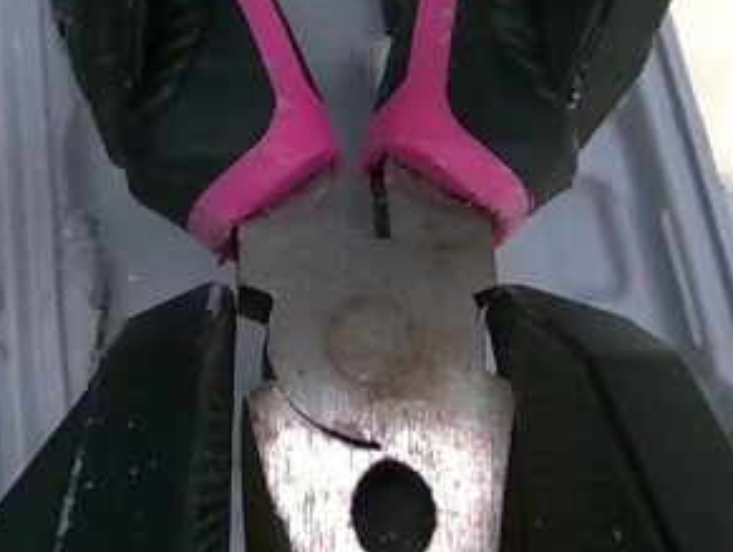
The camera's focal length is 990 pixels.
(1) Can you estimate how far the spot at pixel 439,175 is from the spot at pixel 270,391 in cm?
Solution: 2.8 cm
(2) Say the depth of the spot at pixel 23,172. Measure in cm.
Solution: 15.6 cm
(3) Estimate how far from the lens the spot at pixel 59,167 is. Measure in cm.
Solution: 15.9 cm
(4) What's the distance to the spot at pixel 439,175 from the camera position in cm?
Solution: 9.7 cm
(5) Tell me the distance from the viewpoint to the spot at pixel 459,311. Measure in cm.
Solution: 9.3 cm
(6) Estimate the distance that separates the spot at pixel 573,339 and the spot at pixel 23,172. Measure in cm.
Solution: 10.6 cm
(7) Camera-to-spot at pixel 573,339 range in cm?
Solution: 8.1 cm
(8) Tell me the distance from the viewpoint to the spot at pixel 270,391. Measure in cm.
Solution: 8.7 cm
